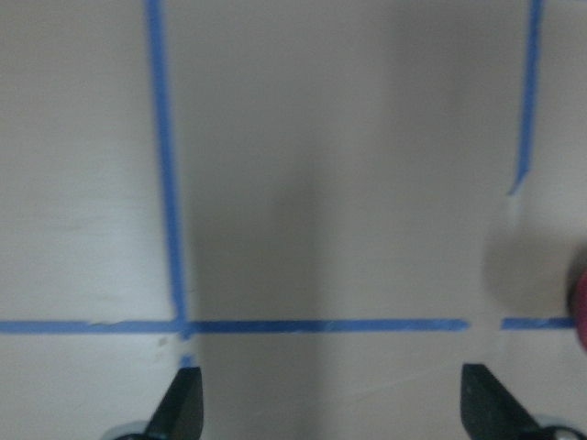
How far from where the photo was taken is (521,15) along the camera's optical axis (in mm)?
281

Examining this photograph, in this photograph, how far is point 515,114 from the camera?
11.54 inches

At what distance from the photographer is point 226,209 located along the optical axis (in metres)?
0.282

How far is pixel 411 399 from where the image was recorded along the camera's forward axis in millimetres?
325

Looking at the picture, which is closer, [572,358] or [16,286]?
[16,286]

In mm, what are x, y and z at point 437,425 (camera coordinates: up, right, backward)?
(-160, 106, -333)

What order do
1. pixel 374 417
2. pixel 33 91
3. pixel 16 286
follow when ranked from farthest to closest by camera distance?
pixel 374 417 → pixel 16 286 → pixel 33 91

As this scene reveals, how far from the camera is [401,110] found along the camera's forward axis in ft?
0.928

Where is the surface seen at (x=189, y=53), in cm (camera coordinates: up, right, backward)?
(10.1, -6.8, -26.1)

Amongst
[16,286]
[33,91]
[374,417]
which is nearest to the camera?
[33,91]

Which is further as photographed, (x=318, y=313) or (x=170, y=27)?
(x=318, y=313)

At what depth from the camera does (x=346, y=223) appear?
0.964 ft

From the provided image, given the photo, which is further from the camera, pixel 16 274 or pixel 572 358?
pixel 572 358

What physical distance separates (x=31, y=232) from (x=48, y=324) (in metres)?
0.063

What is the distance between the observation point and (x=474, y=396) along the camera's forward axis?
4.91 inches

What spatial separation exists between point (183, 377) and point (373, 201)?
192 millimetres

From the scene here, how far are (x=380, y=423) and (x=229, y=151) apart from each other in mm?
231

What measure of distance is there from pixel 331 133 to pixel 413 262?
10.8cm

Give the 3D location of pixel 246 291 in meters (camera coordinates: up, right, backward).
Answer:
(-0.049, -0.038, -0.295)

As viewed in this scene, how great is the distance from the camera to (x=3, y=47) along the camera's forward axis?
247 mm

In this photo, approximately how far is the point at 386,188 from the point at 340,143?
0.044 metres

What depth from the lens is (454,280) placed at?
1.020 ft

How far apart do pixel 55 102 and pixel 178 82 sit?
74mm
